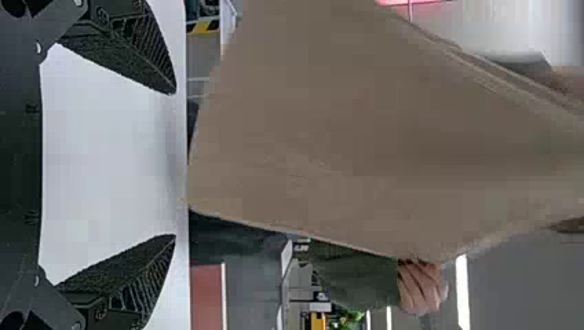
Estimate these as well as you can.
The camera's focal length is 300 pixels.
Prompt: Say whether the spot at pixel (526,266) is located less than 2 m from the camera that shot this.
Response: no

Prompt: Which sits in front relative to the camera, the spot at pixel (504,316) or the spot at pixel (272,277)?
Response: spot at pixel (504,316)

Prompt: How far does the spot at pixel (211,57) lie from the point of view of this shot, in meters? Leave out the unit.
Response: 2.05

Prompt: In three-dimensional space, how far apart are the spot at pixel (211,57) and the spot at pixel (526,266), in meters? Leave out the unit.
Response: 3.03

